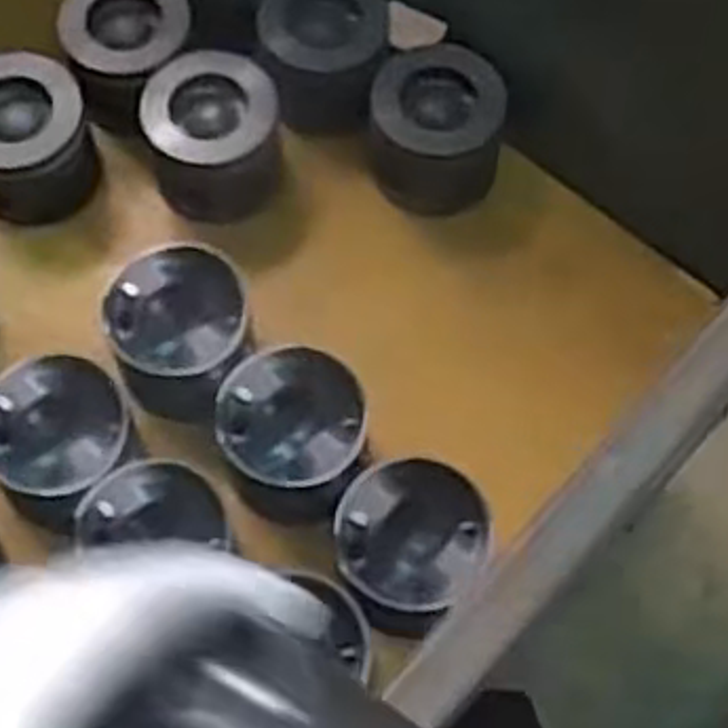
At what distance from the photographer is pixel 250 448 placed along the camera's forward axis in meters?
0.799

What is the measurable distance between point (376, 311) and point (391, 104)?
140mm

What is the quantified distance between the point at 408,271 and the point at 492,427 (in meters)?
0.121

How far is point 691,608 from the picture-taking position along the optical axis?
1.096 m

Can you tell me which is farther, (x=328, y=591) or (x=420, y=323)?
(x=420, y=323)

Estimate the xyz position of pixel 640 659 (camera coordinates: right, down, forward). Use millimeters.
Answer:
(229, 245, 1094)

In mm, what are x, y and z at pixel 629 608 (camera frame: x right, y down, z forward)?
(222, 205, 1106)

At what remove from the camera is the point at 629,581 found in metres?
1.110

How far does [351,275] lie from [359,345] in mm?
48

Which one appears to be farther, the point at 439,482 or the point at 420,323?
the point at 420,323

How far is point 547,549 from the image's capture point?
421 mm

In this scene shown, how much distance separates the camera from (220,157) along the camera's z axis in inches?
34.47

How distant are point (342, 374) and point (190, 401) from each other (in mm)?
109

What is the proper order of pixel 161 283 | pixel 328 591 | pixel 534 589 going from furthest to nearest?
pixel 161 283 > pixel 328 591 > pixel 534 589

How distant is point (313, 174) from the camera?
2.974ft

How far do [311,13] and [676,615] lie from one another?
0.572m

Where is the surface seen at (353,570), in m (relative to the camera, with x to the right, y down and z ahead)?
(-0.006, 0.117, 0.746)

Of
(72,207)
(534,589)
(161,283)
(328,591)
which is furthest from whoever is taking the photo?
(72,207)

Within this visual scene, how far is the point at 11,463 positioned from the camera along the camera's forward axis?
0.808 metres

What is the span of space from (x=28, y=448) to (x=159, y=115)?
0.235m

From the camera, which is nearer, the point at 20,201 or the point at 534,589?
the point at 534,589

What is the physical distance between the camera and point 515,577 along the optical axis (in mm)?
417

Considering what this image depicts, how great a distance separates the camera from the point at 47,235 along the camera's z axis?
0.919 meters
